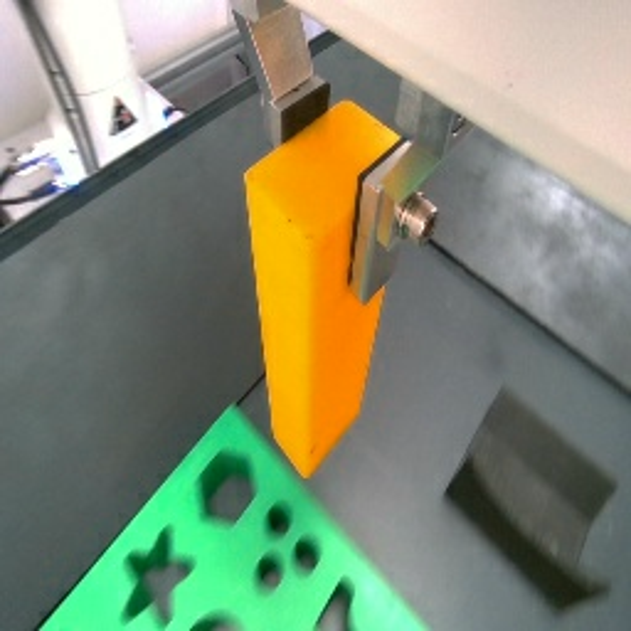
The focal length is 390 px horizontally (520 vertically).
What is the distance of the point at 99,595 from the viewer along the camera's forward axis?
30.1 centimetres

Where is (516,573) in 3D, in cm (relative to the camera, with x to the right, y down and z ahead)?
(19.7, 18.1, 36.0)

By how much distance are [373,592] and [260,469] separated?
0.122 metres

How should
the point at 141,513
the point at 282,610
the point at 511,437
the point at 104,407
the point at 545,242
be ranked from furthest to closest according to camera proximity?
the point at 545,242 → the point at 511,437 → the point at 104,407 → the point at 141,513 → the point at 282,610

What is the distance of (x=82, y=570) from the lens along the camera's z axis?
1.138ft

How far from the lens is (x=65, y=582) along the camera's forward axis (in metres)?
0.339

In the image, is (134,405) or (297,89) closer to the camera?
(297,89)

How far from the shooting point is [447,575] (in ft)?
1.178

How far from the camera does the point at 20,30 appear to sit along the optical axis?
2.046ft

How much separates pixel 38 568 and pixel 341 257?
0.357 m

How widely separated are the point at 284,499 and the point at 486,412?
248 mm

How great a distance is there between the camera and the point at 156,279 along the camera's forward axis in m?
0.377

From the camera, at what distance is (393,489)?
0.395 m

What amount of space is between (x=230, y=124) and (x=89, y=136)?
19.1cm

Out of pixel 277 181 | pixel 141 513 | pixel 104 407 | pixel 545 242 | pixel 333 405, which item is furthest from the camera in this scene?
pixel 545 242

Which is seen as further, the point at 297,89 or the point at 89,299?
the point at 89,299

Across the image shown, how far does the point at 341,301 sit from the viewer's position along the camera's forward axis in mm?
153

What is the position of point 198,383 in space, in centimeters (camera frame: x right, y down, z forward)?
(-11.5, 5.1, 40.4)

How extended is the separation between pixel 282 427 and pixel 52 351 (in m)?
0.234

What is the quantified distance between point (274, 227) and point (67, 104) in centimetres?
44.3

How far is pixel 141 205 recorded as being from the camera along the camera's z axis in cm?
36.9

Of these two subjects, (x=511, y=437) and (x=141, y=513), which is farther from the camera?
(x=511, y=437)

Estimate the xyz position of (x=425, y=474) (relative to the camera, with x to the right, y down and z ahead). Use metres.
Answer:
(0.123, 0.123, 0.403)
